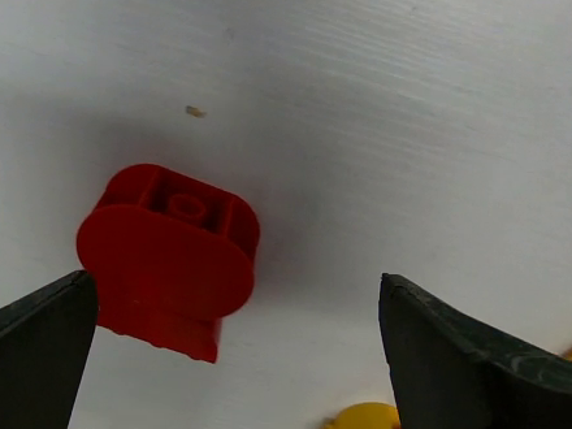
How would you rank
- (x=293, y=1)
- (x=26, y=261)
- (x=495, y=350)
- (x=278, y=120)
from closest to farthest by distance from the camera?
(x=495, y=350)
(x=293, y=1)
(x=278, y=120)
(x=26, y=261)

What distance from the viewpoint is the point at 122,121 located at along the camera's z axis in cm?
18.0

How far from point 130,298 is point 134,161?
0.166 feet

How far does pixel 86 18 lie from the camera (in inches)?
6.36

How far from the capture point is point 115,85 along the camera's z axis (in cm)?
17.3

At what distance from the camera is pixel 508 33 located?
0.534 ft

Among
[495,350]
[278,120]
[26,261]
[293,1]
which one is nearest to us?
[495,350]

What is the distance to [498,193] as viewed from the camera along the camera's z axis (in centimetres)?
19.2

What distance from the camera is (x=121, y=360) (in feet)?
0.805

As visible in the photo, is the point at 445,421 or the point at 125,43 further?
the point at 125,43

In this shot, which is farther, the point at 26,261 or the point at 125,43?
the point at 26,261

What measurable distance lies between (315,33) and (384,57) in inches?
0.93

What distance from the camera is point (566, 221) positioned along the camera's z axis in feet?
0.649

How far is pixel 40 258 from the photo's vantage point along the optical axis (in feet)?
0.699

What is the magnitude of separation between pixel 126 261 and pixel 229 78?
7.1cm

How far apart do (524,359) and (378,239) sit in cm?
11.9

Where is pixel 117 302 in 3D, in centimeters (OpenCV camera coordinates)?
(-6.1, 3.2, 18.1)

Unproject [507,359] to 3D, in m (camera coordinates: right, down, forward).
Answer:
(0.036, 0.024, 0.085)

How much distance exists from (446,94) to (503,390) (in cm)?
11.9

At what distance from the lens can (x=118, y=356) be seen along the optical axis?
0.244 m

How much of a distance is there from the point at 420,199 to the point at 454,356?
0.349ft

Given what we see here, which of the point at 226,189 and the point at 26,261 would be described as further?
the point at 26,261

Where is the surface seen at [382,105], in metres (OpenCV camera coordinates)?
(0.032, -0.037, 0.175)
